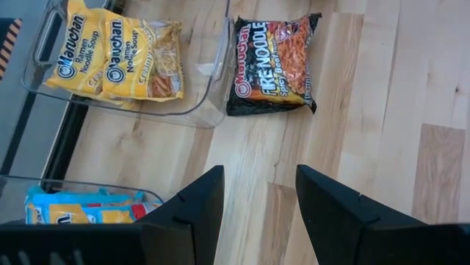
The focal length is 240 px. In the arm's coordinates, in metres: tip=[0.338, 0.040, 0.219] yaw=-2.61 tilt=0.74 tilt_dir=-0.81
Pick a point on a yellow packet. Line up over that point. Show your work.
Yellow packet: at (77, 76)
Going straight down, the gripper lands at: (279, 208)
Error right in the image ≈ -0.264 m
Error up in the image ≈ 0.173 m
Image right, in the arm's axes = (cos(yaw), sin(yaw)) = (cos(-2.61), sin(-2.61)) = (-0.862, -0.507)
Image up, in the arm's axes = (-sin(yaw), cos(yaw)) = (0.507, -0.862)
Move = error right * image right + error up * image up = -0.264 * (-0.862, -0.507) + 0.173 * (0.507, -0.862) = (0.315, -0.015) m
Target = tip + move = (0.338, 0.040) + (0.315, -0.015) = (0.653, 0.025) m
Length of the move = sqrt(0.315^2 + (-0.015)^2) = 0.315 m
Lined up to begin with (within 0.02 m)? 0.315 >= 0.02, so no
